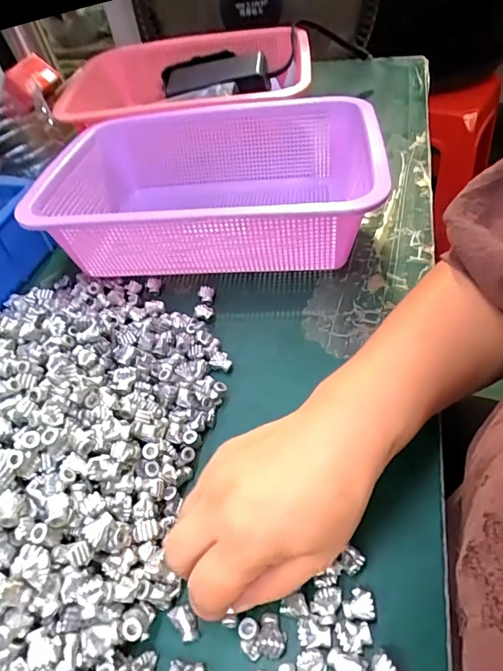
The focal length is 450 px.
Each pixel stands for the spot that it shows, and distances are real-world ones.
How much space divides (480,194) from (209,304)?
0.729 ft

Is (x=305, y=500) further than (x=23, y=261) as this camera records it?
No

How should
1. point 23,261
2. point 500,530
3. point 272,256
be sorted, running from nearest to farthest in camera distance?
point 500,530 < point 272,256 < point 23,261

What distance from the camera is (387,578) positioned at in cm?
24.7

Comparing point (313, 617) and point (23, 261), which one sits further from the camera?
point (23, 261)

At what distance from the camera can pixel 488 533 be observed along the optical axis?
0.183m

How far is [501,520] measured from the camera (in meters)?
0.179

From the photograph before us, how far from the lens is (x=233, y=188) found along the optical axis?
0.515 meters

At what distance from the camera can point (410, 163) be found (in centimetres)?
50.9

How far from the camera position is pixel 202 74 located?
0.566m

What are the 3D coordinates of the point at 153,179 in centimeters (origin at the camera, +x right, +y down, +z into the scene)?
(-11.2, -17.7, 51.5)

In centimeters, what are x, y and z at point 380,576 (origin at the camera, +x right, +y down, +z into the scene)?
(7.1, 13.2, 24.8)

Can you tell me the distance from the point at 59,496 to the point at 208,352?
0.150 m

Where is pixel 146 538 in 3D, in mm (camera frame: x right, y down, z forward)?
(-59, 113, 252)

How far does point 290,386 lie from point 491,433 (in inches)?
5.90

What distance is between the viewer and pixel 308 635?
228 mm

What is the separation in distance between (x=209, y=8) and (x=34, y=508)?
79.7cm

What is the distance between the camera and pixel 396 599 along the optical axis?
24.0 centimetres

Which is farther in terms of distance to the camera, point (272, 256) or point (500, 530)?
point (272, 256)

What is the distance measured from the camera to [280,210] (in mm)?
324

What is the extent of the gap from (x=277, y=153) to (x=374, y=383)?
34.1 cm

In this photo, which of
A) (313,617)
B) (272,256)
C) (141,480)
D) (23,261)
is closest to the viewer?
(313,617)

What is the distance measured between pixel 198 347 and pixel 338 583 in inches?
7.38
